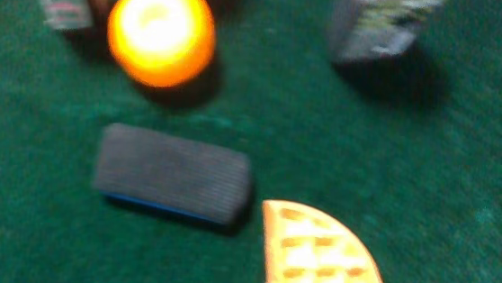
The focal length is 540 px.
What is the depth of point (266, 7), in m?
0.468
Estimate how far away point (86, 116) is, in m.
0.449
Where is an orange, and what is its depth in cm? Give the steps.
Position in the image: (161, 31)
Edge pixels: (108, 39), (215, 39)
Size in the image = 215 - 108 = 107 px
Physical size ~ 8.3 cm
Depth = focal length * physical size / size in the image = 540 * 8.3 / 107 = 41.9 cm
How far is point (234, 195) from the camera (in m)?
0.417
